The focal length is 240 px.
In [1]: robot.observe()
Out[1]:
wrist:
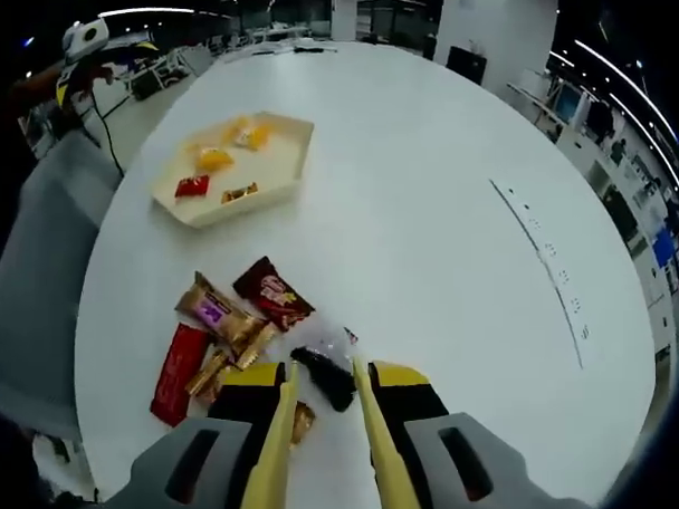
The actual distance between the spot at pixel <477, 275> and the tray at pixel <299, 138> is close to 26 cm.
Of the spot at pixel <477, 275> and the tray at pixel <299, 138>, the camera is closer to the spot at pixel <477, 275>.
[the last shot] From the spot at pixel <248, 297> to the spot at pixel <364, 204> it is 14 cm.
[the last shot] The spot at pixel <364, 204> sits 24 cm from the camera.
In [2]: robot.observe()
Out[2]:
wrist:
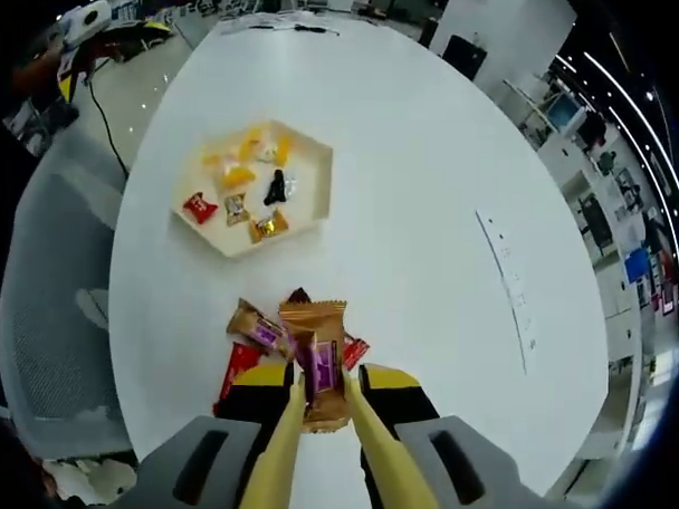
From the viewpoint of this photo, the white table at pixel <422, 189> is 35 cm away.
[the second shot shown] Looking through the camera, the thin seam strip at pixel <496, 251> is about 34 cm away.
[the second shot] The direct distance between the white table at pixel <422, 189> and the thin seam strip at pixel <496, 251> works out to 17 cm.
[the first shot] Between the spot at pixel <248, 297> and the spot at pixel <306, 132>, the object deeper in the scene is the spot at pixel <306, 132>.
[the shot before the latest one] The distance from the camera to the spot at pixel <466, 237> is 22 cm.
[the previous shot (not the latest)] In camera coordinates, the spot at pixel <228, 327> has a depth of 14 cm.
